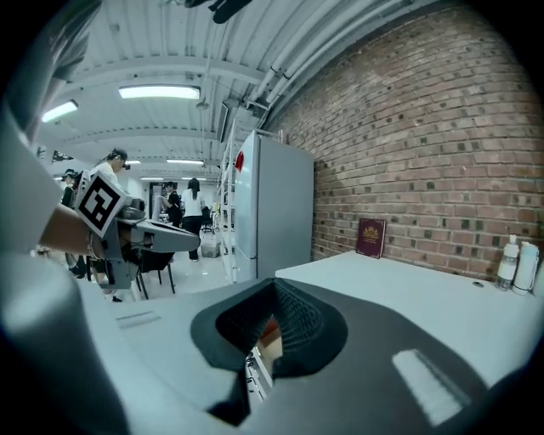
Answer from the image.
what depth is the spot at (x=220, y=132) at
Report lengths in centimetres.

The camera is 229.7cm from the spot at (x=220, y=132).

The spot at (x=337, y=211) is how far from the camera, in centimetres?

Looks like 89.4cm.

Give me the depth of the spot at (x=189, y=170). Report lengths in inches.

167.7in, roughly.

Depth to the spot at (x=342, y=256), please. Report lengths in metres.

It's about 0.670m away.

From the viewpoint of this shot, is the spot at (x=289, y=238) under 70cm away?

nope

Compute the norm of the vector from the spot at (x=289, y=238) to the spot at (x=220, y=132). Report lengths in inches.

I get 103.3in.

